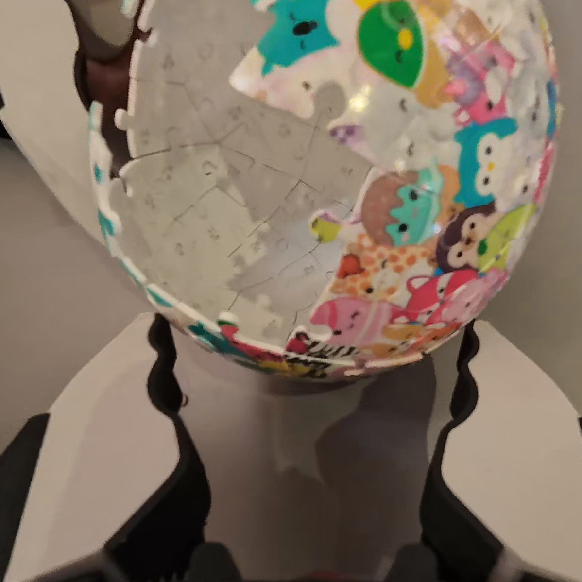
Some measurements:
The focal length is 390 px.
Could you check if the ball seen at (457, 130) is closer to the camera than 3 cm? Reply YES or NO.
NO
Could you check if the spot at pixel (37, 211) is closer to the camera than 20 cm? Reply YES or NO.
NO
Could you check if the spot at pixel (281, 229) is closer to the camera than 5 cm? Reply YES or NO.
NO
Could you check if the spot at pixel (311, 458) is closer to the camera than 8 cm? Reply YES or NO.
NO
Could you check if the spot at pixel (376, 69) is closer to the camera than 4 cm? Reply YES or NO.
NO
